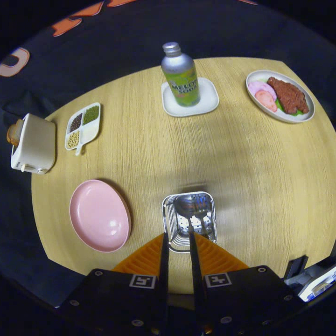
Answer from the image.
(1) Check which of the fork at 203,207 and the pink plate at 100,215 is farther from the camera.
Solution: That's the pink plate.
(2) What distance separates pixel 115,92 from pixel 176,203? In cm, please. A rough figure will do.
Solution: About 44 centimetres apart.
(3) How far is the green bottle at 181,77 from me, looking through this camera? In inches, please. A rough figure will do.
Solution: About 9 inches.
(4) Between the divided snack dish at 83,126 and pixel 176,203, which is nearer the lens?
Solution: Pixel 176,203 is the nearer one.
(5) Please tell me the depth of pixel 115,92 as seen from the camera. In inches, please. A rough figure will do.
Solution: I'd estimate 17 inches.
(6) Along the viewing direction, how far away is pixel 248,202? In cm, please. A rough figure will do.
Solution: About 26 centimetres.
